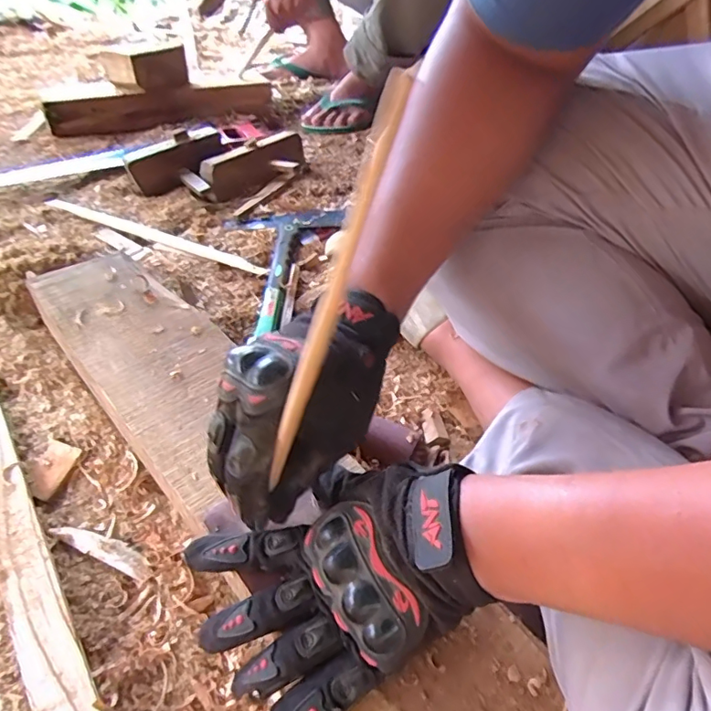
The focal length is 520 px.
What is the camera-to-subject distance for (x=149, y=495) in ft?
1.476

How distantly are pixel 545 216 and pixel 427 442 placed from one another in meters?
0.220

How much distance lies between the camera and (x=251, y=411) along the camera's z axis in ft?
0.964

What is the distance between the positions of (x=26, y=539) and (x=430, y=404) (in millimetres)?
366

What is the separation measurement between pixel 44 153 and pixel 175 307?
57.0 centimetres

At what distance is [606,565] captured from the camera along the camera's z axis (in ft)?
0.712

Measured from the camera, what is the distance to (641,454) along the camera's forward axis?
33.4 centimetres

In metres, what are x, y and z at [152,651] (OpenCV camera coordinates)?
(-0.147, 0.214, 0.374)

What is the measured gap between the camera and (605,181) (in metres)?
0.370

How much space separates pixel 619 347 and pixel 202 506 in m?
0.321

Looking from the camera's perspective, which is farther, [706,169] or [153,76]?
[153,76]

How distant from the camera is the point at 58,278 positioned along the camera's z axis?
561 millimetres

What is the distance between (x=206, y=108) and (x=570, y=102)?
75.5cm

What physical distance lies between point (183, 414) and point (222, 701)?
0.211 meters

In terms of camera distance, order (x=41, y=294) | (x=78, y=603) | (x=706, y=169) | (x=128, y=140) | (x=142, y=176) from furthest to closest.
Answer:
1. (x=128, y=140)
2. (x=142, y=176)
3. (x=41, y=294)
4. (x=78, y=603)
5. (x=706, y=169)

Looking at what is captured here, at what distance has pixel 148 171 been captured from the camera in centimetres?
78.4

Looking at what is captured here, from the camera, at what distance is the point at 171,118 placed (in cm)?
93.6

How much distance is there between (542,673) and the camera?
0.305 m

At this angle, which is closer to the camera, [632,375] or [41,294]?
[632,375]

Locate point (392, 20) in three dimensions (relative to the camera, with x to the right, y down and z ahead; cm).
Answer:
(5.7, -51.2, 79.0)

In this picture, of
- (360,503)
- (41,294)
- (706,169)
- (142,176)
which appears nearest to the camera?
(360,503)

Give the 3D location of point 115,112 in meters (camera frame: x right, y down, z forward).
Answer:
(-0.434, -0.439, 0.935)

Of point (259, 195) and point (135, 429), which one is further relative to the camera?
point (259, 195)
